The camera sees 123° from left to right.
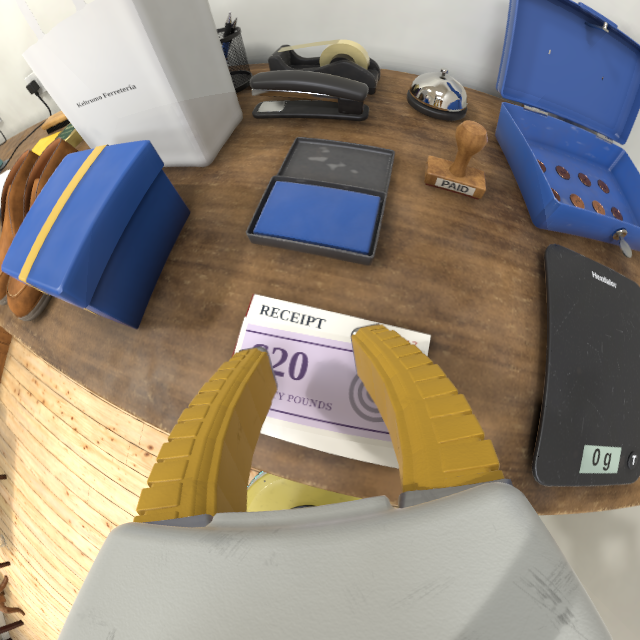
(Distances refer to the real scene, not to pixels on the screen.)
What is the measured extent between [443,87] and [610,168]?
0.313 m

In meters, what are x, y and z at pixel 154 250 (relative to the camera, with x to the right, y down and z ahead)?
(-0.150, -0.063, 0.236)

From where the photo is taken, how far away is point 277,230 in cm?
24.2

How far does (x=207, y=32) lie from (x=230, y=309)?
0.291 metres

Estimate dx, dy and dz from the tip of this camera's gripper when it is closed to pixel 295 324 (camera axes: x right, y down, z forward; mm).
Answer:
(-14, -21, 55)

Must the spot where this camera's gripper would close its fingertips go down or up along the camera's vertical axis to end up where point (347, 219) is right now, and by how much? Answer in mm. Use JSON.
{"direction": "up", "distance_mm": 109}

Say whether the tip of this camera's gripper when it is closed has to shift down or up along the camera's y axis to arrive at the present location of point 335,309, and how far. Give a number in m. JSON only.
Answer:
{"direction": "up", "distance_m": 0.032}

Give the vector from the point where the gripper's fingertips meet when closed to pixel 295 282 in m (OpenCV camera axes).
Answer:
(-0.016, -0.055, 0.074)

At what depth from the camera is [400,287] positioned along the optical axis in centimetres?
23.4

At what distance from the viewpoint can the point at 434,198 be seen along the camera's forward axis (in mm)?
260

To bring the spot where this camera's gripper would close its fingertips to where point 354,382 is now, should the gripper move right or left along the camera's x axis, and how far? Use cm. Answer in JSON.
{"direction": "right", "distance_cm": 2.8}

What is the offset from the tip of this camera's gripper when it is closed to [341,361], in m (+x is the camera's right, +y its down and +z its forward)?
(0.019, 0.006, 0.044)

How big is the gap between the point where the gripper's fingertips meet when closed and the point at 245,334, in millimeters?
77

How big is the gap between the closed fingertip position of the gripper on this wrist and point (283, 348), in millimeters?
54

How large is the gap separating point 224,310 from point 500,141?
1.224 feet

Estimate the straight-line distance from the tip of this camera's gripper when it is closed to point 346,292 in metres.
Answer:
0.086

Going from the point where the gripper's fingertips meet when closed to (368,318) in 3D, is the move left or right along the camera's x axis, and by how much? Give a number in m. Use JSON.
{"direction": "right", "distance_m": 0.041}

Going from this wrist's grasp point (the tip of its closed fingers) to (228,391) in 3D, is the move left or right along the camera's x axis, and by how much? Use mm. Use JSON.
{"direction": "left", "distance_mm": 35}

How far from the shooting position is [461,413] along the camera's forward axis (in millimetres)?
76

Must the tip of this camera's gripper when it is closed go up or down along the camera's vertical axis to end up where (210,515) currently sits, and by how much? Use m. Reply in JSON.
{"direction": "down", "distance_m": 0.021}
